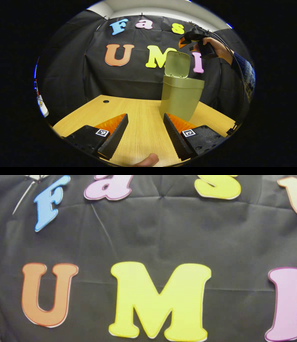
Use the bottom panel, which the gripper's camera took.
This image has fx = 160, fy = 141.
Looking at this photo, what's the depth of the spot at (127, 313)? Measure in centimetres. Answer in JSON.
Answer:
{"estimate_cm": 51.0}
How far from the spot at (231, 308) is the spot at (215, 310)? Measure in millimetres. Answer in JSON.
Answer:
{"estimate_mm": 58}
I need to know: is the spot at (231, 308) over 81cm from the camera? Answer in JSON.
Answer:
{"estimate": false}
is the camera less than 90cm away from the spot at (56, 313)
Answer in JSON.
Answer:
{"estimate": true}
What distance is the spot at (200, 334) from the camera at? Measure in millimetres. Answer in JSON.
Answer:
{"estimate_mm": 440}
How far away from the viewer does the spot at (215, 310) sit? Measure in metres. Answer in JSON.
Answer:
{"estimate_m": 0.453}
